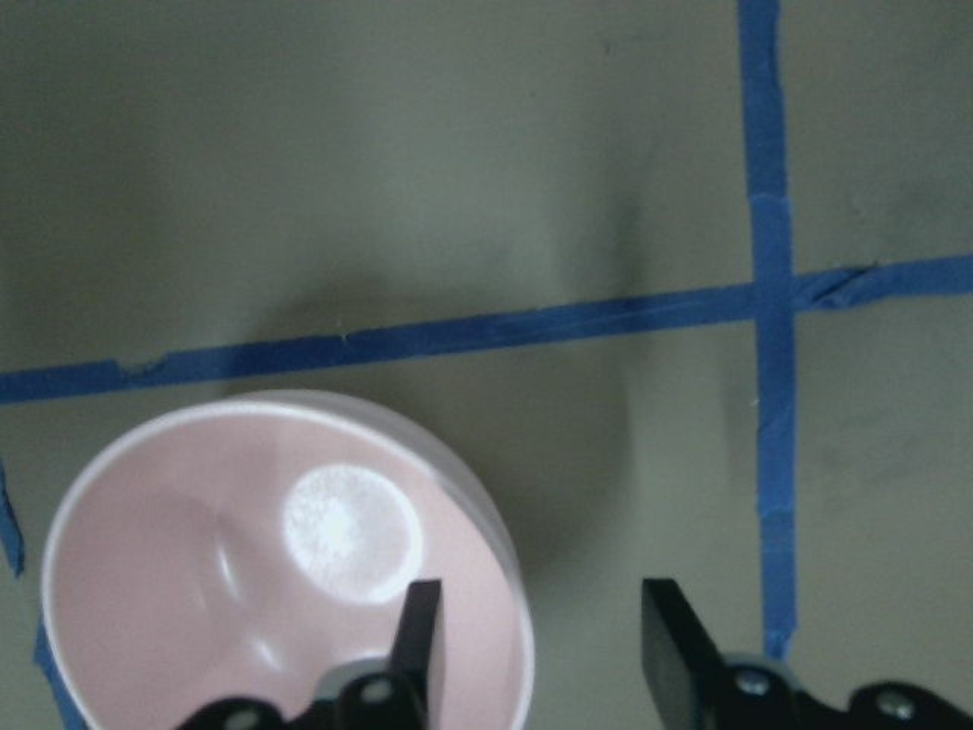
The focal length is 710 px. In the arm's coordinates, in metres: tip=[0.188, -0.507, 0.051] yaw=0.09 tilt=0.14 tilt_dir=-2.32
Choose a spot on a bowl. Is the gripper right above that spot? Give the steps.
Bowl: at (228, 561)
Where the gripper would land: (548, 528)
Gap right in the picture ≈ -0.095 m
Gap up in the picture ≈ -0.008 m
Picture right, in the arm's axes = (cos(yaw), sin(yaw)) = (cos(0.09), sin(0.09)) = (0.996, 0.090)
Picture up, in the arm's axes = (-sin(yaw), cos(yaw)) = (-0.090, 0.996)
Move = gap right · picture right + gap up · picture up = -0.095 · (0.996, 0.090) + (-0.008) · (-0.090, 0.996) = (-0.094, -0.017) m
Goal = tip + move = (0.188, -0.507) + (-0.094, -0.017) = (0.094, -0.524) m
Length of the move = √((-0.094)² + (-0.017)²) = 0.096 m
Lined up (within 0.02 m)? 0.096 ≥ 0.02, so no
